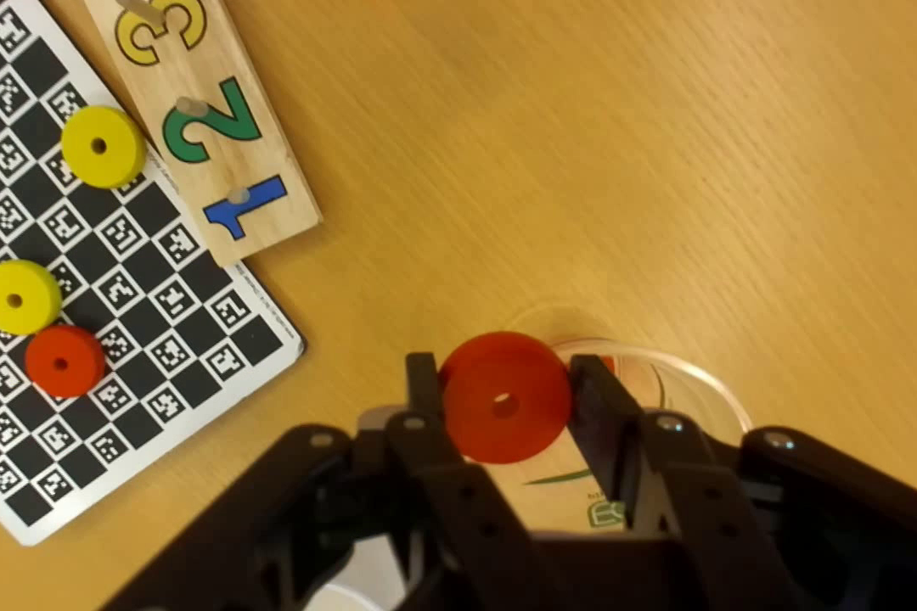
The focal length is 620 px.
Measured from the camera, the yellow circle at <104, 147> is 0.29 m away.
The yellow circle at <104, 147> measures 0.04 m across.
